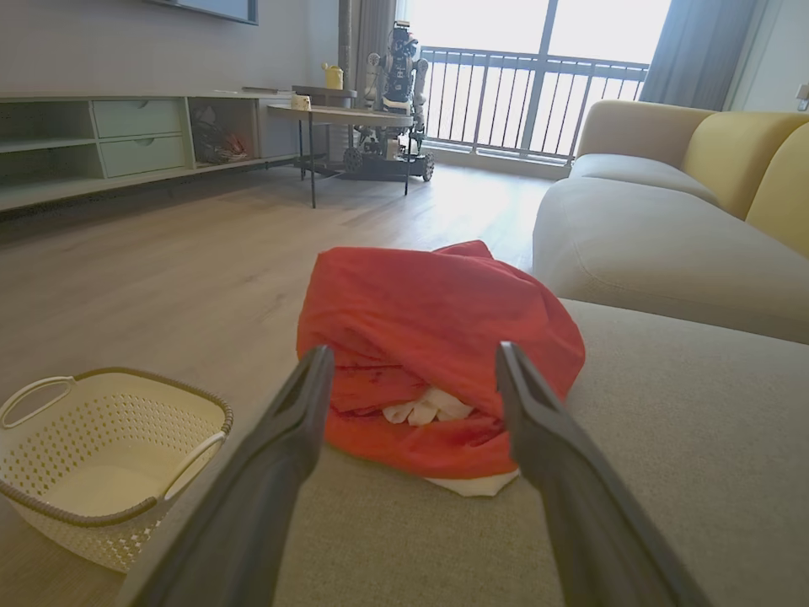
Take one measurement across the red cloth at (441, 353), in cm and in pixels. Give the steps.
True size: about 14.4 cm
Edge pixels: (436, 251), (447, 477)
Size in the image = sqrt((447 - 436)^2 + (477 - 251)^2) = 226 px
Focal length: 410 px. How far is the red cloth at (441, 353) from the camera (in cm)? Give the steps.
Distance from the camera = focal length * true size / size in the image = 410 * 14.4 / 226 = 26.1 cm
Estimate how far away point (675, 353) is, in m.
0.40
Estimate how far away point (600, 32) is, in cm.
286.0
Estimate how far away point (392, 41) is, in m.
2.49
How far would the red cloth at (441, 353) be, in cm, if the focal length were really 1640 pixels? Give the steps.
Distance from the camera = focal length * true size / size in the image = 1640 * 14.4 / 226 = 104.5 cm
